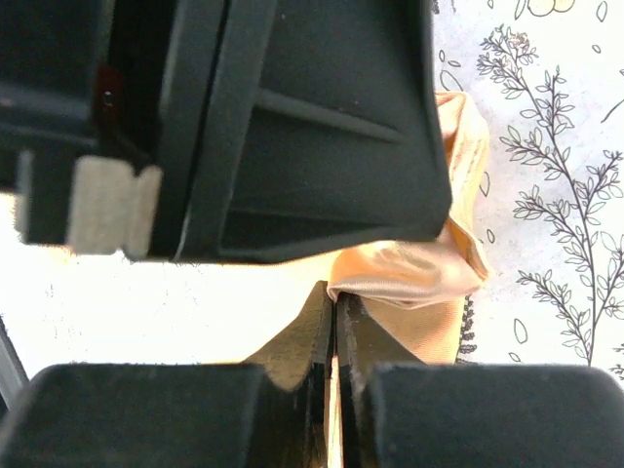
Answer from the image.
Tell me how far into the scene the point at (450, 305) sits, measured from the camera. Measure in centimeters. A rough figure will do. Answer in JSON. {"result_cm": 14}
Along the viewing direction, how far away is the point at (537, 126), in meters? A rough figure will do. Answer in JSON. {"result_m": 0.13}
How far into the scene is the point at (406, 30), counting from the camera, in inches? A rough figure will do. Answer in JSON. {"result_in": 3}
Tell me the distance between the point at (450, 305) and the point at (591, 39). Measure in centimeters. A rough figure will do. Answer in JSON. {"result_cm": 9}
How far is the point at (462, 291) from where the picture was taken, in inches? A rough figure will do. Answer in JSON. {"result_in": 5}
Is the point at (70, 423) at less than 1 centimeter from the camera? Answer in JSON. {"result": false}
